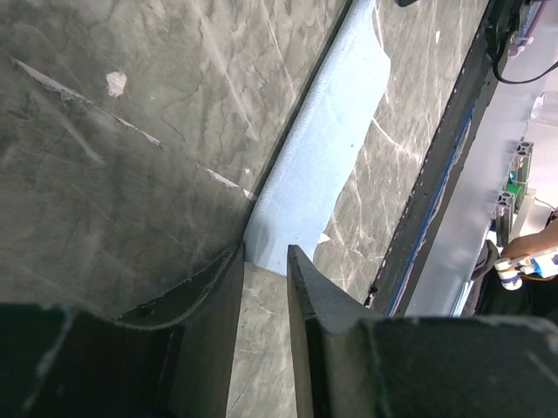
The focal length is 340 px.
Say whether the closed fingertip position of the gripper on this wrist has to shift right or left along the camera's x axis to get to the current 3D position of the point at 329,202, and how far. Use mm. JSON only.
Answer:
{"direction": "right", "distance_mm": 35}

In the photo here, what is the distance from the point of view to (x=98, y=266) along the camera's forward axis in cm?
10.7

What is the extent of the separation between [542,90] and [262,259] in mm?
857

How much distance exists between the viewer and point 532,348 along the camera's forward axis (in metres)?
0.032

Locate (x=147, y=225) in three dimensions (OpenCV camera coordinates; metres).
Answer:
(-0.044, 0.005, 0.116)

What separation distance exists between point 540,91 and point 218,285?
901 millimetres

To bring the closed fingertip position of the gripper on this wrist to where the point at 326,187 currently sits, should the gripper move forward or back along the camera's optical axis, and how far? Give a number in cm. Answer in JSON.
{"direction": "forward", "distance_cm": 4.0}

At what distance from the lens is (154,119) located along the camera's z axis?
107 millimetres

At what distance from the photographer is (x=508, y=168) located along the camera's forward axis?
71.2 cm

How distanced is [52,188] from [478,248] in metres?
0.770

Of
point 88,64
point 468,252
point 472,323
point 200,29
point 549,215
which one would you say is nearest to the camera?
point 472,323

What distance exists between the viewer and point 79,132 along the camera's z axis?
0.092 meters

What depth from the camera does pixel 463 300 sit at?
65.7 centimetres

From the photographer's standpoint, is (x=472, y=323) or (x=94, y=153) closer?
(x=472, y=323)

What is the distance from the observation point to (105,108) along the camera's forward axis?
0.313ft

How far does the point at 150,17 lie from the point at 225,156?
0.052 m

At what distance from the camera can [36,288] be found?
0.312 ft

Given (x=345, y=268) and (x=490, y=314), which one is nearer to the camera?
(x=345, y=268)

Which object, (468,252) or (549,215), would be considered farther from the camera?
(549,215)

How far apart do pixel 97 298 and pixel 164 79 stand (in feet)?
0.240

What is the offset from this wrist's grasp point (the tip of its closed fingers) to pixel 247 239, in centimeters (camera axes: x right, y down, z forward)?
(-0.8, -0.5, 0.3)

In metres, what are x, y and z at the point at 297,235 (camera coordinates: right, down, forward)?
(0.010, 0.013, 0.180)

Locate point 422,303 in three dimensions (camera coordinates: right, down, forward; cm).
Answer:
(18.7, 12.0, 44.0)

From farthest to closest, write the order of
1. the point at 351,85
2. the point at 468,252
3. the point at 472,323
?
the point at 468,252, the point at 351,85, the point at 472,323

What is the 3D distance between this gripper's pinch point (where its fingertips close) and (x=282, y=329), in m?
0.075

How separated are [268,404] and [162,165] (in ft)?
0.574

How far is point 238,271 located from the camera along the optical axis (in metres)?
0.138
